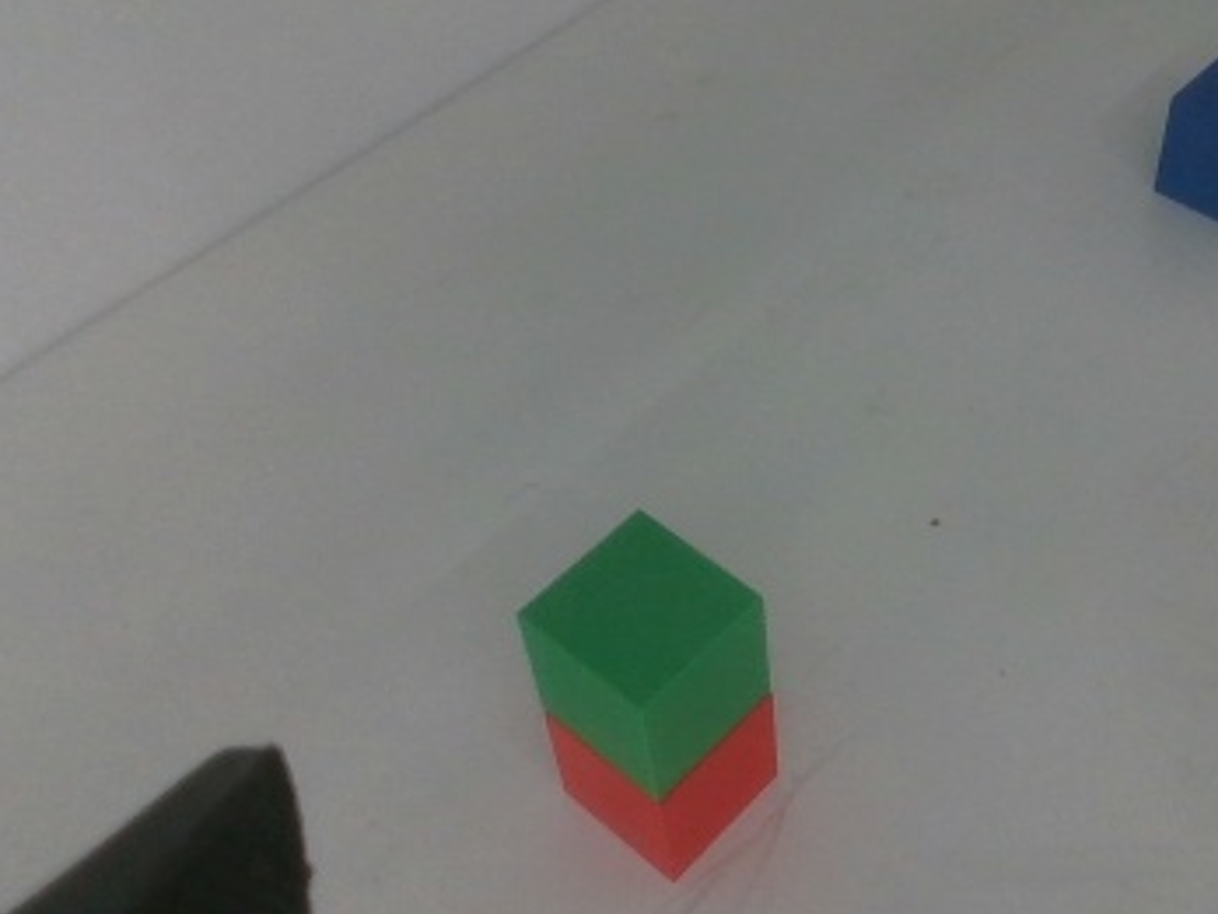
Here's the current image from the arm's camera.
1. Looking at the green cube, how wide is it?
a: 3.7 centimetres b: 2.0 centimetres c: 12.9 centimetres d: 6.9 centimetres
d
